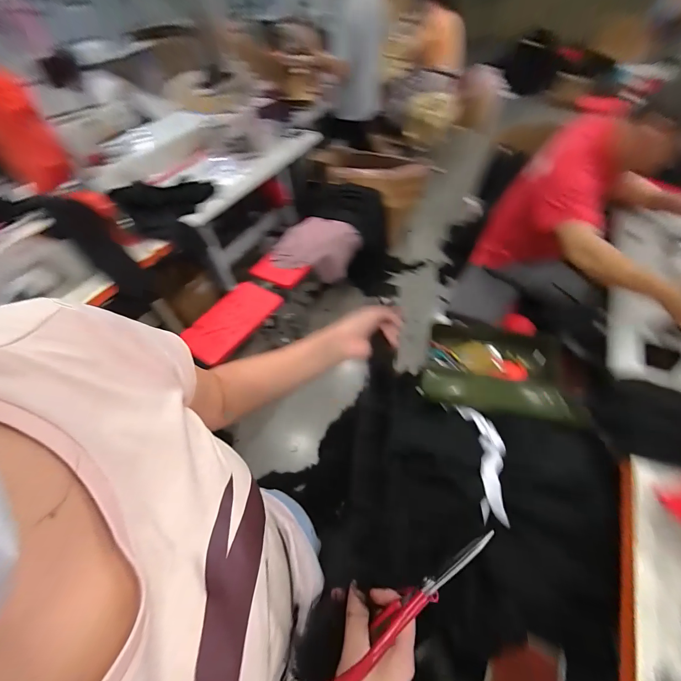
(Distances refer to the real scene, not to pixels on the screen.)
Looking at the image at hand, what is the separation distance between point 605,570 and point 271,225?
2.70 meters

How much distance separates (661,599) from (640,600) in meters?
0.04

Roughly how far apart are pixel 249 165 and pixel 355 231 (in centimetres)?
70.4

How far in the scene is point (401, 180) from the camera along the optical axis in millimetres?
2206

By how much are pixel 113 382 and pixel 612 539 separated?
36.32 inches

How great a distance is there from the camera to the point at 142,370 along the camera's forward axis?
23.8 centimetres

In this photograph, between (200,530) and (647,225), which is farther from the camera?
(647,225)

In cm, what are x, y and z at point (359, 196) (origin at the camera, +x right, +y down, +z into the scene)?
(11.8, -89.2, 190.2)

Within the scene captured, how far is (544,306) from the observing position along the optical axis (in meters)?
1.44

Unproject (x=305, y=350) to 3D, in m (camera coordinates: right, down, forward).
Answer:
(-0.051, 0.014, 0.451)

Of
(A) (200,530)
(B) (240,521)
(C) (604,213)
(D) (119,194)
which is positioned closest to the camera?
(A) (200,530)

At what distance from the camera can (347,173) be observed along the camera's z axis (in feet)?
7.28

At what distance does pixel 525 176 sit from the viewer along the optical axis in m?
1.22

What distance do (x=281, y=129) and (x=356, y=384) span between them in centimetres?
157.4

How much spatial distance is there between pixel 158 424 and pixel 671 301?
1.11 metres

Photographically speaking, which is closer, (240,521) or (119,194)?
(240,521)

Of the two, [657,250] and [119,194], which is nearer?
[657,250]

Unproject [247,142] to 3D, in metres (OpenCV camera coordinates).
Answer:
(-0.546, -1.165, 1.806)

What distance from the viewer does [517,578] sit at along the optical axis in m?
0.72

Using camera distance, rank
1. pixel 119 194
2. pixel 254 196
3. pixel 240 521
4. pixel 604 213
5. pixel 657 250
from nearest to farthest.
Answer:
pixel 240 521, pixel 657 250, pixel 604 213, pixel 119 194, pixel 254 196

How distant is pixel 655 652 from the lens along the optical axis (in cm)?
48.1

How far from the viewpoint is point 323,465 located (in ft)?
4.67

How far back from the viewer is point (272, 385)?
0.45 meters
